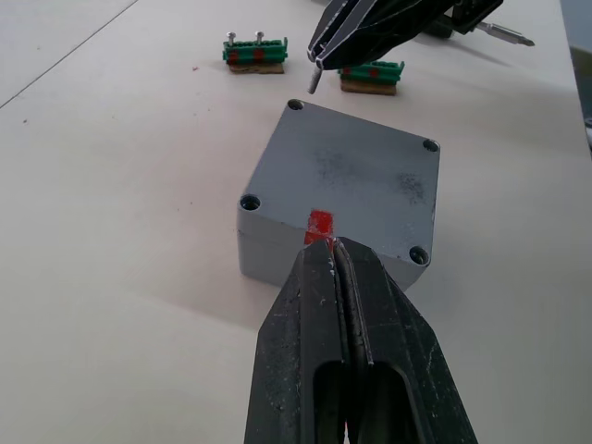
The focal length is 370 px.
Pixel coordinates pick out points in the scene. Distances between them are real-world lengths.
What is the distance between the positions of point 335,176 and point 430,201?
0.038 meters

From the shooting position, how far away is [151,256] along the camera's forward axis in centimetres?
16.0

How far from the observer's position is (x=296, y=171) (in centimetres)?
13.9

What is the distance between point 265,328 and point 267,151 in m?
0.089

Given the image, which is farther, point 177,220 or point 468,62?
point 468,62

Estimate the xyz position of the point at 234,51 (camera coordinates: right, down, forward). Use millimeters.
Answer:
(-41, -113, 238)

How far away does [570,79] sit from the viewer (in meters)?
0.294

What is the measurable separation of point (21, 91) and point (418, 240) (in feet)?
0.786

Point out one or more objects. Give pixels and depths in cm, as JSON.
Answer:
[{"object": "lid", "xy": [356, 180], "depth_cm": 14.0}]

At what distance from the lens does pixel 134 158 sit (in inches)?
7.51

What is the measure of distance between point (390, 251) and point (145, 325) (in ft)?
0.325

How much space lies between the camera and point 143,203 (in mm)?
175

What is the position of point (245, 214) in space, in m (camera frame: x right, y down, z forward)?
(-0.018, -0.003, 0.127)

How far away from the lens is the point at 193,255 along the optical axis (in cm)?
16.3

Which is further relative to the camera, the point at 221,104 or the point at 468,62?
the point at 468,62

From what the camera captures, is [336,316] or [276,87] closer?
[336,316]

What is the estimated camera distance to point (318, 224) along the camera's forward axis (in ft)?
0.418

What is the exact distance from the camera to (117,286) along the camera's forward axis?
150 mm
